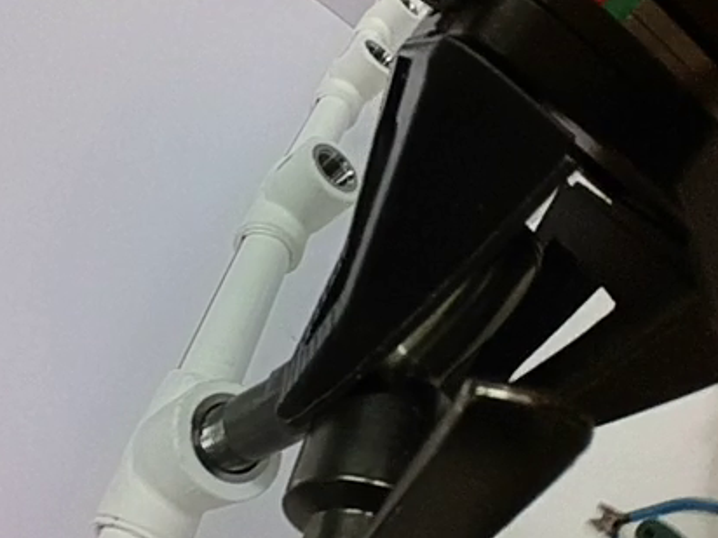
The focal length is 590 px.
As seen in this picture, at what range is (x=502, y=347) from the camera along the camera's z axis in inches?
5.13

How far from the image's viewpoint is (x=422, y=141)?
0.258 ft

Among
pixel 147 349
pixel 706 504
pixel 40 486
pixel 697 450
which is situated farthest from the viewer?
pixel 147 349

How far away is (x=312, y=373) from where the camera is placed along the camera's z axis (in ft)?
0.348

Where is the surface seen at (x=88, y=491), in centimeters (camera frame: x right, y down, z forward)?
(-25.3, 21.1, 49.2)

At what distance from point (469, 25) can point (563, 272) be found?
0.241 feet

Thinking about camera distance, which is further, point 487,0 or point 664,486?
point 664,486

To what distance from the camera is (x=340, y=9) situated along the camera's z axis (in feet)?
2.826

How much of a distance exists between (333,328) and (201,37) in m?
0.724

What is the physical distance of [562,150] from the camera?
0.239ft

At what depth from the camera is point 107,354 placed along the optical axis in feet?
1.786

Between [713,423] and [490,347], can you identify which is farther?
[713,423]

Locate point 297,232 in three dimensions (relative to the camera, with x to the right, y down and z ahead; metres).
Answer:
(-0.031, -0.018, 0.296)

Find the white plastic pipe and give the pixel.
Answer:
[180,460]

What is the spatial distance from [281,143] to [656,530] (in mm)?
599

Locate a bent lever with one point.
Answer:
(272,408)

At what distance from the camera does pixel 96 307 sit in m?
0.552

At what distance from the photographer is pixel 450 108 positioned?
0.074 metres

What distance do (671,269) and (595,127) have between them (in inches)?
1.58
